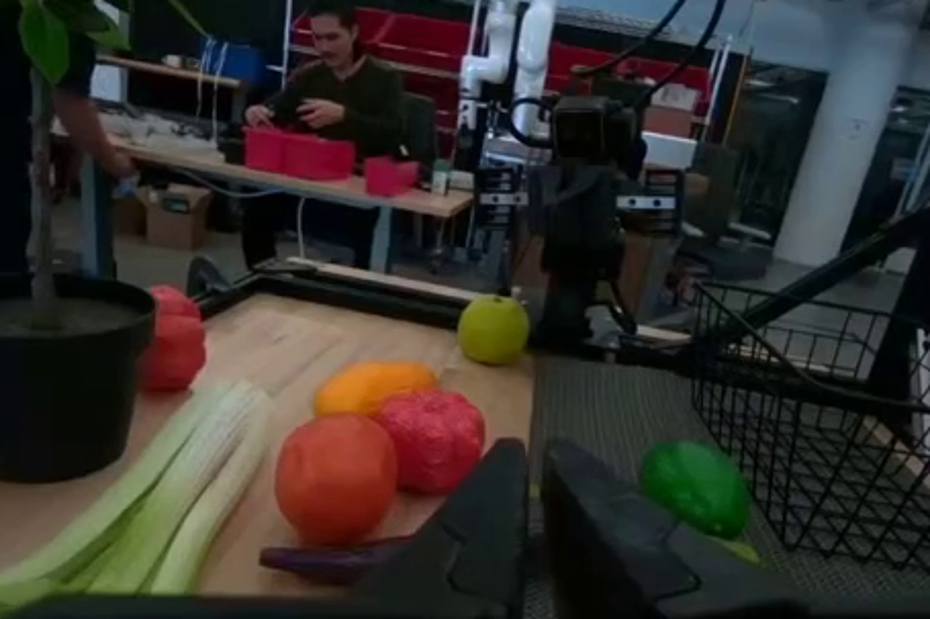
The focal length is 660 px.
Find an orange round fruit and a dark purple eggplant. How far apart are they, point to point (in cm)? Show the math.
Orange round fruit: at (336, 472), depth ~ 35.1 cm
Dark purple eggplant: at (336, 566), depth ~ 34.3 cm
Offset in the image plane ~ 4.7 cm
Depth offset = 35.1 - 34.3 = 0.8 cm
Total distance = sqrt(offset in the image plane**2 + depth offset**2) = sqrt(4.7**2 + 0.8**2) = 4.8 cm
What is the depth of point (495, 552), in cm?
6.7
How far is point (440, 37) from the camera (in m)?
4.085
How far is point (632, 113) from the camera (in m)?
0.589
